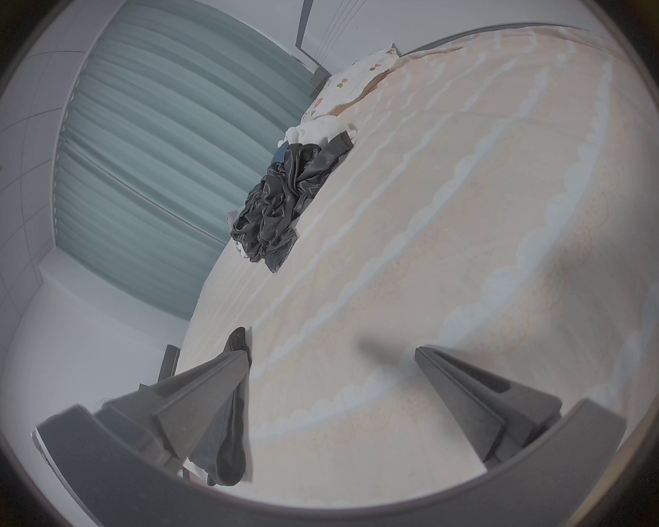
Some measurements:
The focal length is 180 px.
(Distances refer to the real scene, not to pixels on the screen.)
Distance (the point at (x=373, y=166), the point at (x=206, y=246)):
1971 millimeters
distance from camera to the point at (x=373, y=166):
223 millimeters
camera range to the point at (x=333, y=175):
311 millimeters
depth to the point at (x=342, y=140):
296 millimeters
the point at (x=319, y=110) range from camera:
515 millimeters
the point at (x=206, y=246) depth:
1673 millimeters
